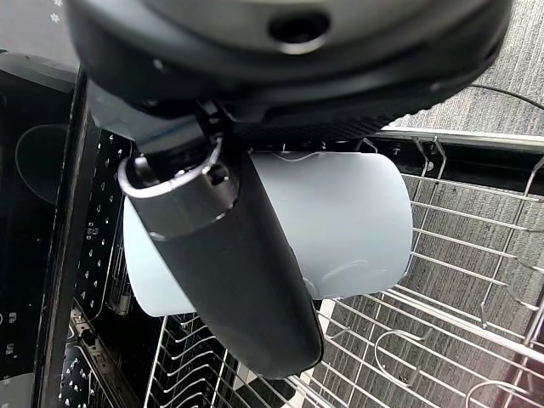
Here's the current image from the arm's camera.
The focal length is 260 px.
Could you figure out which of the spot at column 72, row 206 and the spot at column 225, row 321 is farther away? Between the spot at column 225, row 321 and the spot at column 72, row 206, the one that lies farther from the camera is the spot at column 72, row 206.
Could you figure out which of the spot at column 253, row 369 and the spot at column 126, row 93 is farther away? Between the spot at column 126, row 93 and the spot at column 253, row 369, the one that lies farther from the camera is the spot at column 253, row 369.
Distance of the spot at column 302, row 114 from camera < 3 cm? No.
